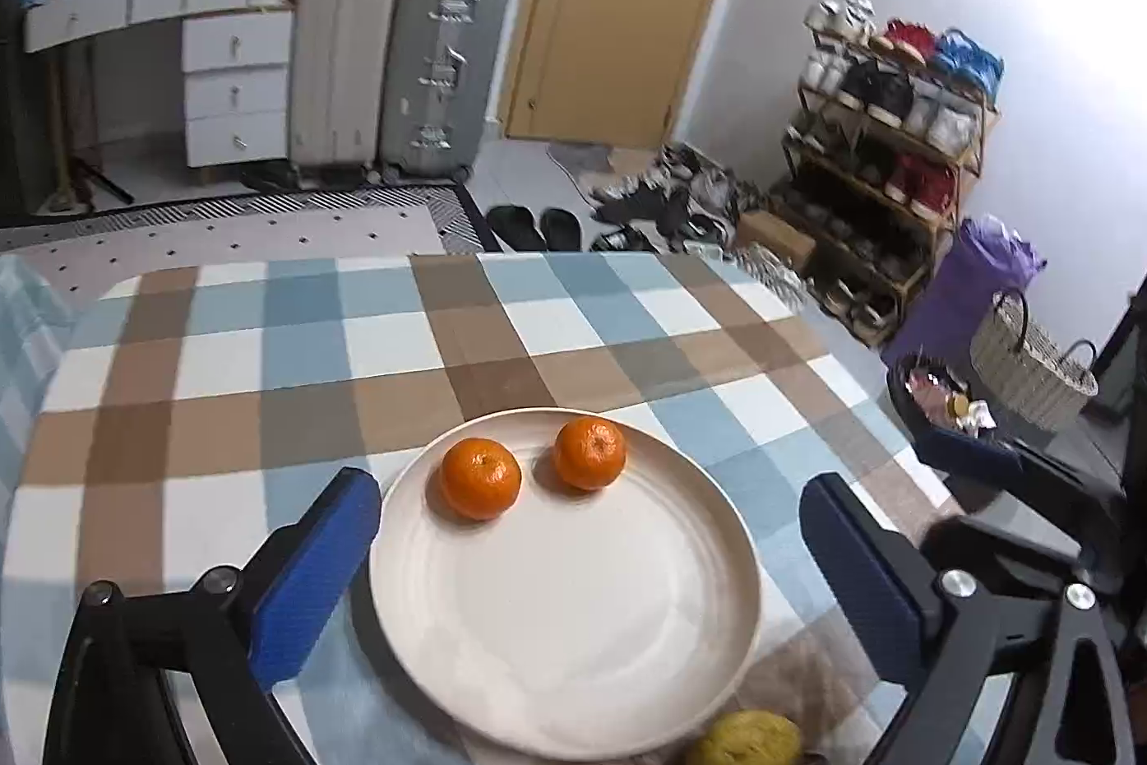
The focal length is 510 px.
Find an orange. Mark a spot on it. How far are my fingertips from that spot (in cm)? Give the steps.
Where the fingertips would meet: at (588, 458), depth ≈ 13.1 cm
Orange: at (477, 473), depth ≈ 23.6 cm
Forward = object depth − fingertip depth = 23.6 − 13.1 = 10.5 cm
Right of the fingertips ≈ -5.4 cm
Down from the fingertips ≈ 3.7 cm
Distance = √(forward² + right² + down²) = √(10.5² + (-5.4)² + 3.7²) = 12.4 cm
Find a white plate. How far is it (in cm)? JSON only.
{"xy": [577, 625], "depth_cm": 21.6}
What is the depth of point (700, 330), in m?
0.457
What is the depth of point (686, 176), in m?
2.180
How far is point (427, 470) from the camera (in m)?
0.250
